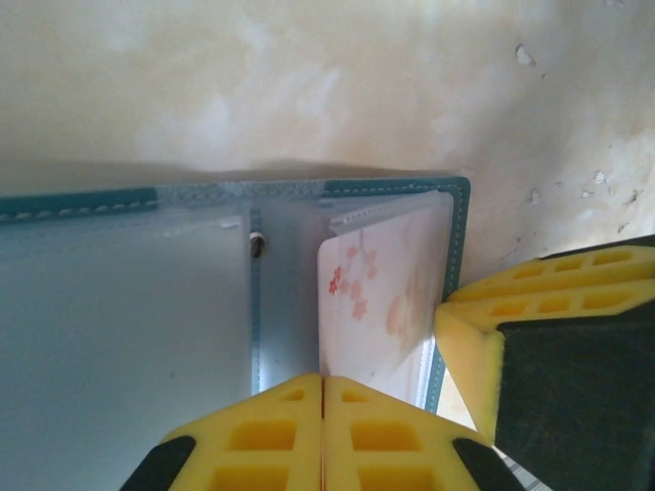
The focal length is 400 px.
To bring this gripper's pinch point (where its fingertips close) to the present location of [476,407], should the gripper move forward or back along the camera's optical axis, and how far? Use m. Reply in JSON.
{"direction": "forward", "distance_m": 0.019}

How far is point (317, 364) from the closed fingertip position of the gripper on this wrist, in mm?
11

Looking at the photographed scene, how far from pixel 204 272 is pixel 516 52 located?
122 millimetres

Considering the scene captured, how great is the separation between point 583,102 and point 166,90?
0.159 m

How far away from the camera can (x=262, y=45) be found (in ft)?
0.298

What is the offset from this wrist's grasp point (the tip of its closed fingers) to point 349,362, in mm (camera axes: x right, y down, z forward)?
(7, -3, 18)

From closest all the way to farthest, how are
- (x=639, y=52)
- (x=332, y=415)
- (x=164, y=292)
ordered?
(x=332, y=415) → (x=164, y=292) → (x=639, y=52)

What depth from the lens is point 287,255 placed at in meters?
0.102

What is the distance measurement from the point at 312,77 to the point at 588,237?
0.542ft

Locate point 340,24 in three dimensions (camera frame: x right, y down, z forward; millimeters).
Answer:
(5, -56, 99)

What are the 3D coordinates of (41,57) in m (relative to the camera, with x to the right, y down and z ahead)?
(-0.050, -0.034, 0.072)

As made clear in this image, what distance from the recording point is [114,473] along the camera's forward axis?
0.329 ft

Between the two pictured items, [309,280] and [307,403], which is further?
[309,280]

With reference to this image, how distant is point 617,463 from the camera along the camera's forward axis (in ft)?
0.294

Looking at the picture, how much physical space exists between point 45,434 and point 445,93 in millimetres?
137

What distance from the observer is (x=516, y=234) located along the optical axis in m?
0.161

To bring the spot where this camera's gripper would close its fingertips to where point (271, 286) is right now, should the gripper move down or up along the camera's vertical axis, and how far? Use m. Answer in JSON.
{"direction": "up", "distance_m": 0.024}

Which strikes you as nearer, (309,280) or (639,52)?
(309,280)

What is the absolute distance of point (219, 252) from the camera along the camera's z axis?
0.324 ft

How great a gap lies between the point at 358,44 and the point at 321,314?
0.227ft

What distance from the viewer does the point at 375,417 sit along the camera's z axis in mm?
71

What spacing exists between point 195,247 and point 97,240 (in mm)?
21

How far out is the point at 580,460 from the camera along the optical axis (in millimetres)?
95

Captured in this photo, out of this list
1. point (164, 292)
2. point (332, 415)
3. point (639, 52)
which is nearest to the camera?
point (332, 415)

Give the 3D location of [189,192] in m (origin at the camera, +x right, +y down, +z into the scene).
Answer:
(-0.030, -0.013, 0.092)

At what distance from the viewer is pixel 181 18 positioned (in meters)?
0.081

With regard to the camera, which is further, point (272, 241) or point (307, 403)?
point (272, 241)
